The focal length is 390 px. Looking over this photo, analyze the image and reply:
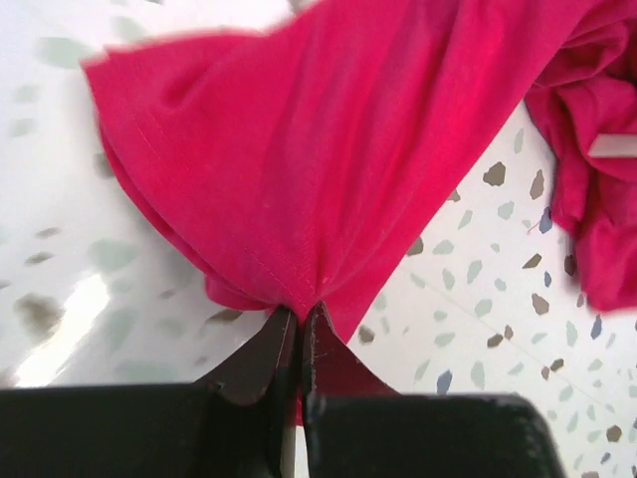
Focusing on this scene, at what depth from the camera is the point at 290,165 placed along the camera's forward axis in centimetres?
17.6

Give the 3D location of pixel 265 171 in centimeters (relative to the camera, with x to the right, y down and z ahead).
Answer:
(-2.7, -3.2, 17.6)

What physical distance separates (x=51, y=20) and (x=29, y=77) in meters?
0.026

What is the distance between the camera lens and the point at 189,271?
0.190m

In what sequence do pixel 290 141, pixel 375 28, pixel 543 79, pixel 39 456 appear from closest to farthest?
pixel 39 456, pixel 290 141, pixel 375 28, pixel 543 79

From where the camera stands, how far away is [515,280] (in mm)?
266

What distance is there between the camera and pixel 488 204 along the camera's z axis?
253 millimetres

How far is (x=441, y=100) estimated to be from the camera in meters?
0.209

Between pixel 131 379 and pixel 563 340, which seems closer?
pixel 131 379

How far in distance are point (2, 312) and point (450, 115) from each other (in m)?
0.236

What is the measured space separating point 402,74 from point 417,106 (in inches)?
0.72

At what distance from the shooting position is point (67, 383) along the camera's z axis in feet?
0.572

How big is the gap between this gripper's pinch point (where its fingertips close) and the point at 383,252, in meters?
0.058

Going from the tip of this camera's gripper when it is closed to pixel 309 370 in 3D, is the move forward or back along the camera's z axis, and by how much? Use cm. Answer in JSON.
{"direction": "back", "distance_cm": 6.7}

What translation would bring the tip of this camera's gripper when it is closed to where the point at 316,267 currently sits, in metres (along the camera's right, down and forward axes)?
(0.005, -0.015, 0.002)

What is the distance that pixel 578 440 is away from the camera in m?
0.302

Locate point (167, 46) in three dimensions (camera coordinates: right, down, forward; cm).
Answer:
(-7.1, -8.9, 17.4)

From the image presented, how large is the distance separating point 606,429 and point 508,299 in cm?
16.1

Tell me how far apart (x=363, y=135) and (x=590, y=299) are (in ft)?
0.736

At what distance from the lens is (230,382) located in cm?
7.3

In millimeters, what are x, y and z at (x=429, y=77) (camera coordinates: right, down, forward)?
(57, -90, 211)

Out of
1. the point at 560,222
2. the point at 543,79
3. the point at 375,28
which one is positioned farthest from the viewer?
the point at 560,222

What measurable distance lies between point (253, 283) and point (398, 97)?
0.124 meters

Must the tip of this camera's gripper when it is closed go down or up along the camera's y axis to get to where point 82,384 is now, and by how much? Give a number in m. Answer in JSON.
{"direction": "down", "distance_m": 0.043}

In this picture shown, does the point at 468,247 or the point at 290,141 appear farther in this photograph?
the point at 468,247

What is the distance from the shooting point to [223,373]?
0.258 feet

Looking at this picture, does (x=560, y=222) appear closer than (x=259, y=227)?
No
